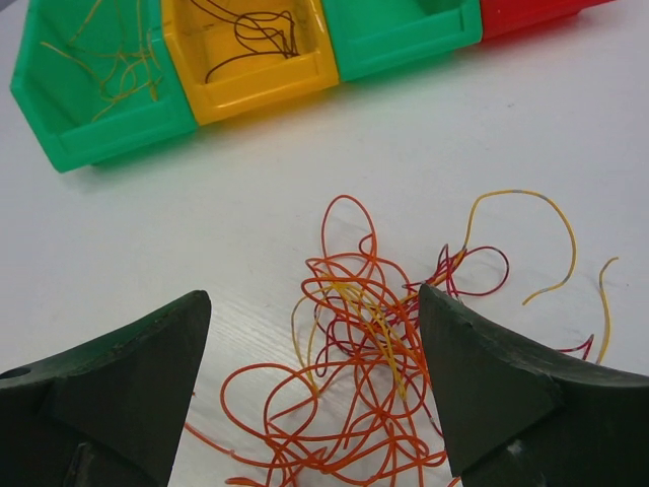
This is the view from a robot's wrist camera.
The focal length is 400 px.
What's the depth of the spot at pixel (175, 262) in this frame in centimetres? Return JSON.

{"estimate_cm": 29.1}

What is the distance between the camera and the spot at pixel (305, 426) in centimetres? Return JSON.

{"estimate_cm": 22.4}

The spot at pixel (350, 42) to the spot at pixel (305, 426), how far in centimetres? Return JSON.

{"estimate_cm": 27.6}

How far is the spot at pixel (146, 269) from me, looking through this camera in centimetres? Return JSON.

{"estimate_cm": 29.2}

depth from camera for the spot at pixel (350, 42)
Answer in centimetres. Return JSON.

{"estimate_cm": 31.1}

Estimate how far from the lens the spot at pixel (289, 156) is. Answer in centimetres. Return JSON.

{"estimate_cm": 32.5}

